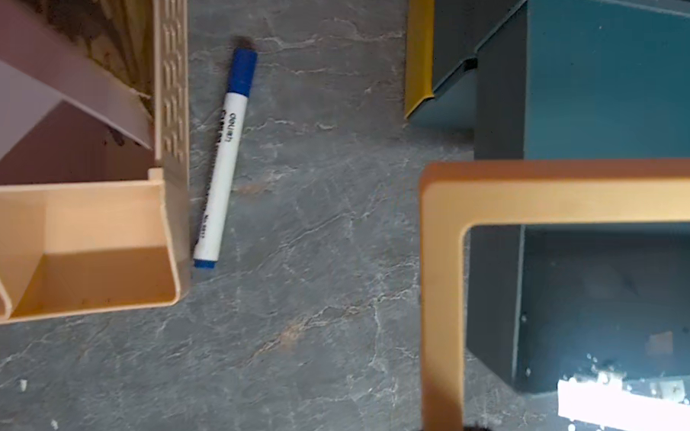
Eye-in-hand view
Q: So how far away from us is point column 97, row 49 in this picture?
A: Close to 230 mm.
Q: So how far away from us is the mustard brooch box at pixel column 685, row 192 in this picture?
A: Close to 73 mm.
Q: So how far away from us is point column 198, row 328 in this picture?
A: Close to 379 mm.
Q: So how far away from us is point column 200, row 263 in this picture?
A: Close to 367 mm.
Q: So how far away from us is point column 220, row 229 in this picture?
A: Close to 372 mm.
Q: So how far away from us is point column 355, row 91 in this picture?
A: Close to 400 mm.
